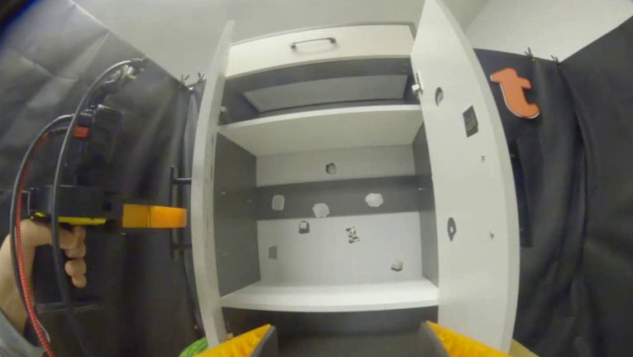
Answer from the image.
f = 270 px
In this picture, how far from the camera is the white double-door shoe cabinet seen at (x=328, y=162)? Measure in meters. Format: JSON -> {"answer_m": 0.90}
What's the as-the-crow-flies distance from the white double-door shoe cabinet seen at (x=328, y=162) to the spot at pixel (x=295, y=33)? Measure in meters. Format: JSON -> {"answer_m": 0.49}
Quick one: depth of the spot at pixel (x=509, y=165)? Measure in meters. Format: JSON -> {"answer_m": 0.24}
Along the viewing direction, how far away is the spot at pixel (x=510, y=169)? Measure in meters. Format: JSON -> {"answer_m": 0.23}
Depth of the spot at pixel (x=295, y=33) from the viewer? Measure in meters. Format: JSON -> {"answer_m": 0.64}
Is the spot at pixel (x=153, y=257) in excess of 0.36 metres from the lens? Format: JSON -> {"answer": true}
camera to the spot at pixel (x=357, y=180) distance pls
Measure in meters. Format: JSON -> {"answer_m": 0.87}
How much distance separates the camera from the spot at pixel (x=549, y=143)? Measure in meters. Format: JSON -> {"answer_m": 0.77}
